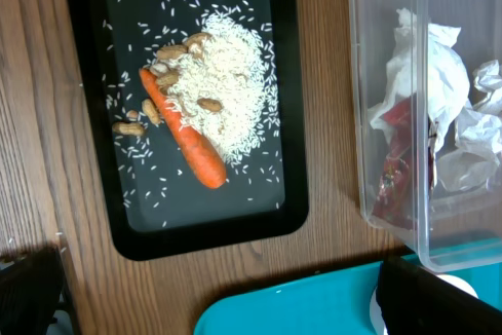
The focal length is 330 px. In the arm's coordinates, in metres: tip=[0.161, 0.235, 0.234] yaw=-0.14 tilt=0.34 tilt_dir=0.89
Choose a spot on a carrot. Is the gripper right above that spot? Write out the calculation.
Carrot: pixel (204, 161)
Going straight down, the gripper lands at: (176, 146)
Error right in the image: about 0.026 m
Error up in the image: about -0.012 m
Image right, in the arm's axes = (cos(yaw), sin(yaw)) = (cos(-0.14), sin(-0.14)) = (0.990, -0.140)
Image up, in the arm's axes = (-sin(yaw), cos(yaw)) = (0.140, 0.990)
Move = error right * image right + error up * image up = 0.026 * (0.990, -0.140) + (-0.012) * (0.140, 0.990) = (0.024, -0.016) m
New position = tip + move = (0.161, 0.235) + (0.024, -0.016) = (0.185, 0.219) m
Distance to move = sqrt(0.024^2 + (-0.016)^2) = 0.029 m
Lined up (within 0.02 m)? 0.029 >= 0.02, so no
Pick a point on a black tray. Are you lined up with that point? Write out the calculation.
Black tray: pixel (202, 218)
Going straight down, the gripper lands at: (176, 146)
Error right in the image: about 0.027 m
Error up in the image: about -0.076 m
Image right, in the arm's axes = (cos(yaw), sin(yaw)) = (cos(-0.14), sin(-0.14)) = (0.990, -0.140)
Image up, in the arm's axes = (-sin(yaw), cos(yaw)) = (0.140, 0.990)
Move = error right * image right + error up * image up = 0.027 * (0.990, -0.140) + (-0.076) * (0.140, 0.990) = (0.016, -0.079) m
New position = tip + move = (0.161, 0.235) + (0.016, -0.079) = (0.177, 0.156) m
Distance to move = sqrt(0.016^2 + (-0.079)^2) = 0.081 m
Lined up (within 0.02 m)? 0.081 >= 0.02, so no
